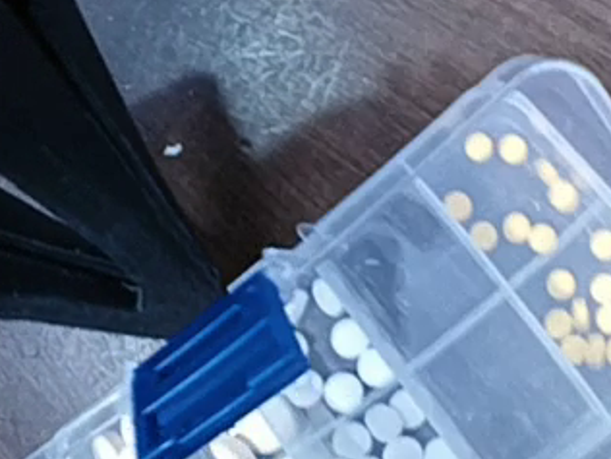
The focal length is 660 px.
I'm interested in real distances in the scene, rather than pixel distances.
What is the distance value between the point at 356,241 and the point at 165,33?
0.250 feet

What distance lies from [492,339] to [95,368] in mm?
94

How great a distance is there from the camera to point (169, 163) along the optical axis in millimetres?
158

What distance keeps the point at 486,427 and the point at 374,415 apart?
2.3 cm

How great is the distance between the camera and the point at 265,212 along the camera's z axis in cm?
14.9

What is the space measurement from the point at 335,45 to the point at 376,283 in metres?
0.06

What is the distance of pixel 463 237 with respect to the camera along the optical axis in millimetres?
133

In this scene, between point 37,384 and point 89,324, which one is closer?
point 89,324

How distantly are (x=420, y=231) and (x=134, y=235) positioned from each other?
2.35 inches

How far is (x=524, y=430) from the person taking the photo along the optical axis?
12.3 centimetres

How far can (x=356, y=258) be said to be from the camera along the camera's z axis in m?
0.14

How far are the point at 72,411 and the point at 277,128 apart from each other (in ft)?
0.28

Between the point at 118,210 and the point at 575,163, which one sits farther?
the point at 575,163

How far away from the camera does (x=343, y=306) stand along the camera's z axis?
0.450 feet

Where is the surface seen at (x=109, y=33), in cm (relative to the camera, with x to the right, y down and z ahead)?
(-5.4, -5.4, 17.0)

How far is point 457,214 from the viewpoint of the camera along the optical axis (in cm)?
13.3

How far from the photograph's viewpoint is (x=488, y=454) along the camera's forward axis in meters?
0.12

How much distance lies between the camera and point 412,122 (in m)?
0.14

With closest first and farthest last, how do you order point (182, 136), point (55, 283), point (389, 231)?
point (55, 283) < point (389, 231) < point (182, 136)

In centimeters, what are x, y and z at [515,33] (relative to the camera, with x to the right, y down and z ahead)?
(4.8, -4.2, 13.7)

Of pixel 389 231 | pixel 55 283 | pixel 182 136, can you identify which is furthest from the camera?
pixel 182 136

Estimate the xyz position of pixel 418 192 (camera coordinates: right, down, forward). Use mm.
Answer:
(24, -7, 137)
